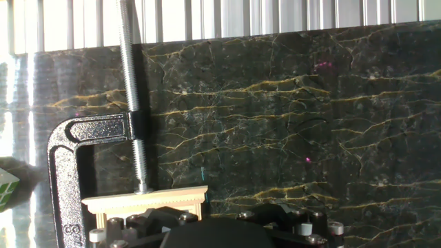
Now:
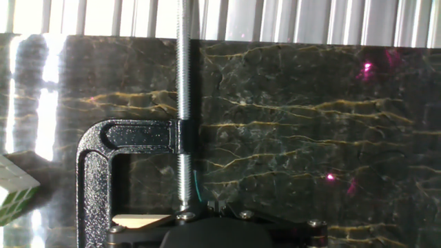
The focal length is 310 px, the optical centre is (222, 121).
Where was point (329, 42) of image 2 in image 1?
[251, 34]
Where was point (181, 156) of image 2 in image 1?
[135, 141]
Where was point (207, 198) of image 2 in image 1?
[162, 176]
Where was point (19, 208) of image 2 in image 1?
[3, 201]
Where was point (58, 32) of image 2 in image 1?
[23, 51]
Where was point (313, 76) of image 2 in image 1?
[241, 64]
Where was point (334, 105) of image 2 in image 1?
[261, 86]
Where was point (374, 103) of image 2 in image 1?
[294, 80]
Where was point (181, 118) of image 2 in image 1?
[131, 110]
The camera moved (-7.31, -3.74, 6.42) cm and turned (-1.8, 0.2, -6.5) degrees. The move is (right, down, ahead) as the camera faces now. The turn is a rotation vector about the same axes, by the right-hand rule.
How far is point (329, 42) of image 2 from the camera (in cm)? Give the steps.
Same point in image 1: (251, 34)
Lens distortion: small
Corrected for the turn = (251, 34) rotated by (1.8, -0.2, 6.5) degrees = (260, 27)
Parallax in x = 260 − 329 = -69 px
Pixels from centre = 260 − 222 = 38 px
Depth = (focal length × move right − pixels from centre × move ahead) / parallax = (310 × (-7.31) − 38 × 6.42) / (-69) = (-2266.1 − 243.96) / (-69) = -2510.06 / (-69) = 36.4 cm
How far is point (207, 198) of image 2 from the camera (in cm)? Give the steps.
Same point in image 1: (162, 176)
Lens distortion: small
Corrected for the turn = (162, 176) rotated by (1.8, -0.2, 6.5) degrees = (156, 159)
Parallax in x = 156 − 207 = -51 px
Pixels from centre = 156 − 222 = -66 px
Depth = (focal length × move right − pixels from centre × move ahead) / parallax = (310 × (-7.31) − (-66) × 6.42) / (-51) = (-2266.1 − (-423.72)) / (-51) = -1842.38 / (-51) = 36.1 cm
